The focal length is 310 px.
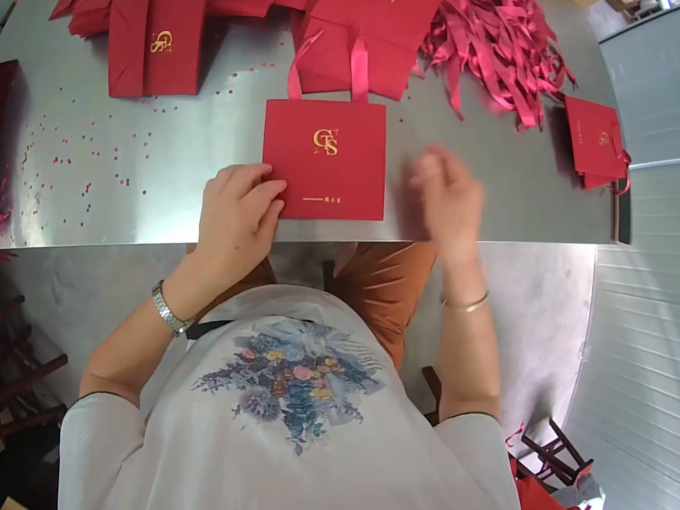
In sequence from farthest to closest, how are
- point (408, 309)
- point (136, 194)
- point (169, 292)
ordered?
point (408, 309) > point (136, 194) > point (169, 292)

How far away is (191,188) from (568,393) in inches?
94.99

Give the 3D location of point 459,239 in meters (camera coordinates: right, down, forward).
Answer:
(0.120, -0.016, 0.290)

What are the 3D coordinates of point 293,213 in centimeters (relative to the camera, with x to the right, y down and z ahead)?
(-5.2, -4.6, 33.6)

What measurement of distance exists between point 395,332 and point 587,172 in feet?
1.539

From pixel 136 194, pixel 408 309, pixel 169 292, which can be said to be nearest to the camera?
pixel 169 292

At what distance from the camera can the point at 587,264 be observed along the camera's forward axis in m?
1.537

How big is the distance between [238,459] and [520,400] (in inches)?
72.63

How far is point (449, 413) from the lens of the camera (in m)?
0.333

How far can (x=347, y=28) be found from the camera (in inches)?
11.41

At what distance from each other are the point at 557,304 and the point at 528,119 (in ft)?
5.042

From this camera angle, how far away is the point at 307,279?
1.152 m

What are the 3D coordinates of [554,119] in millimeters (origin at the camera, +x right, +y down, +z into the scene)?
(403, -253, 427)

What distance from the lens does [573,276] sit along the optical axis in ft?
4.918

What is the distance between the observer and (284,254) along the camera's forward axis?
112.2 centimetres

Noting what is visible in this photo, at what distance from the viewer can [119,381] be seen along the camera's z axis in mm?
232

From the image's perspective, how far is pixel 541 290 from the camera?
1.393 meters

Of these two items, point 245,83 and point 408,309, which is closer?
point 245,83

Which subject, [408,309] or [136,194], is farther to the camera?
[408,309]

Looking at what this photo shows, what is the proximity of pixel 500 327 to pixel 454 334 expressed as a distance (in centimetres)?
126.7

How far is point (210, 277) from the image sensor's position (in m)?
0.276

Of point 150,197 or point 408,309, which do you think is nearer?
point 150,197

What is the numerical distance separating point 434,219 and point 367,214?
8.3cm
